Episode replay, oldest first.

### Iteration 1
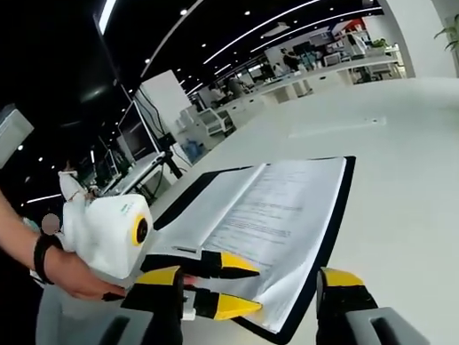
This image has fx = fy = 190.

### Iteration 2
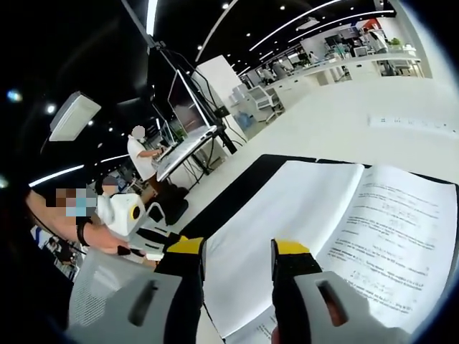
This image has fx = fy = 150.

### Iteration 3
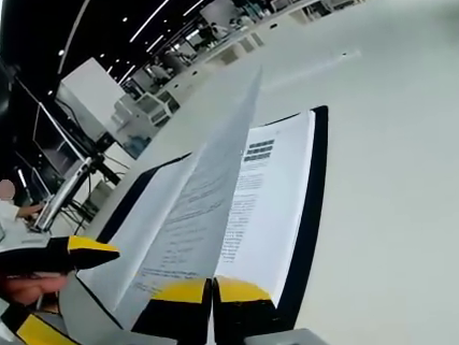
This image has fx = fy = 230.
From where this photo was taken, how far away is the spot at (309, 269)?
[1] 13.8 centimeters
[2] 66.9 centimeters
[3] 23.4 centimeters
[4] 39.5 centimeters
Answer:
[1]
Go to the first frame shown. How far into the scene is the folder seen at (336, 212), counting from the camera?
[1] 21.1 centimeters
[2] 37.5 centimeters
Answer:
[1]
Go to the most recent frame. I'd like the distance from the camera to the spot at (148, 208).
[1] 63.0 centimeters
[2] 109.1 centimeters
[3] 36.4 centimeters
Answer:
[3]
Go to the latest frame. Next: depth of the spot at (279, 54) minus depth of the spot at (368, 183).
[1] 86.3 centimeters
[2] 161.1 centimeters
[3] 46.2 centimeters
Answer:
[3]
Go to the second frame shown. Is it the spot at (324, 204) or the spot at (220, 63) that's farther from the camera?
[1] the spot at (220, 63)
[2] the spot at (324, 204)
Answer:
[1]
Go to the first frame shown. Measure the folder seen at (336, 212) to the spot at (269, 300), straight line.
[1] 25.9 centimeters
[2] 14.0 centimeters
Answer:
[2]
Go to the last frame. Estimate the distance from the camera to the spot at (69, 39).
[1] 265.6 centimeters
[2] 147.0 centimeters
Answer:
[1]
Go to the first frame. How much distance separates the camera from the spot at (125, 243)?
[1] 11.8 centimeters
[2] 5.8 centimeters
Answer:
[1]
